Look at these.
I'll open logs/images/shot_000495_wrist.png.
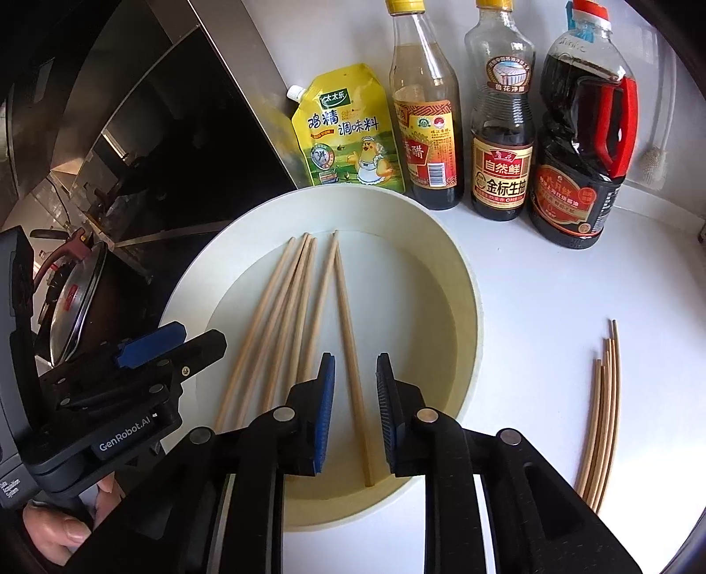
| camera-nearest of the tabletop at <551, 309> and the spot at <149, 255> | the tabletop at <551, 309> |
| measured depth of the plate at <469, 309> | 16.4 centimeters |
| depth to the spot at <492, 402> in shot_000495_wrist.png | 18.7 centimeters |
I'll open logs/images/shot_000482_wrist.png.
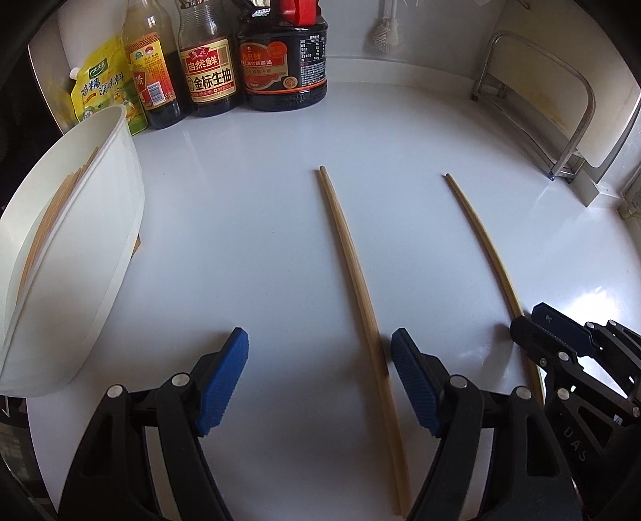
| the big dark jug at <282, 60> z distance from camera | 17.7 centimeters |
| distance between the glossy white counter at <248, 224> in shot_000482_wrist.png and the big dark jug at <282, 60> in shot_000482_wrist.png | 17.9 centimeters |
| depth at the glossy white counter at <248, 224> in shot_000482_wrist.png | 15.7 centimeters |
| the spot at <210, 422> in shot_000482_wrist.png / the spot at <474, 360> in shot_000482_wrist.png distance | 13.6 centimeters |
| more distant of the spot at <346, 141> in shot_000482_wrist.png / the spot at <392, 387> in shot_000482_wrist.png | the spot at <346, 141> in shot_000482_wrist.png |
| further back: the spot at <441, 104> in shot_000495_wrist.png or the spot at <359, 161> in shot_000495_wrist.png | the spot at <359, 161> in shot_000495_wrist.png |
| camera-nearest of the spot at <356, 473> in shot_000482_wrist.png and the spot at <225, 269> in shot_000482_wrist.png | the spot at <356, 473> in shot_000482_wrist.png |
